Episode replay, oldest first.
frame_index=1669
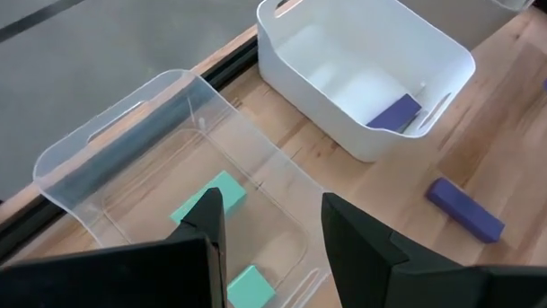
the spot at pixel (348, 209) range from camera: 86 mm
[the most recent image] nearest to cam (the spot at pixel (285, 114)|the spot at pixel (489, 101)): the spot at pixel (285, 114)
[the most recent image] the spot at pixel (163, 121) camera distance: 285 mm
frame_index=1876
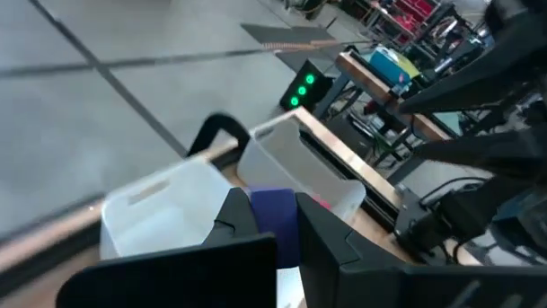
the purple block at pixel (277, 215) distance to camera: 91 mm
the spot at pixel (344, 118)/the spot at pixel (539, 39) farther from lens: the spot at pixel (344, 118)
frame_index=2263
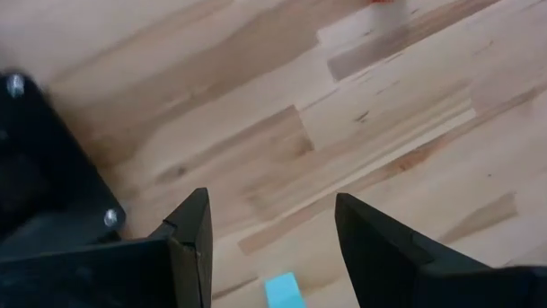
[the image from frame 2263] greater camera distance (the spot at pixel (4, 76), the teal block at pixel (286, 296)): the teal block at pixel (286, 296)
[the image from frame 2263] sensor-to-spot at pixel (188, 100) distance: 228 mm
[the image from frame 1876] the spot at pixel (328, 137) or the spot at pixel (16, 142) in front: the spot at pixel (328, 137)
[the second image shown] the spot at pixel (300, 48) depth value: 3962 mm
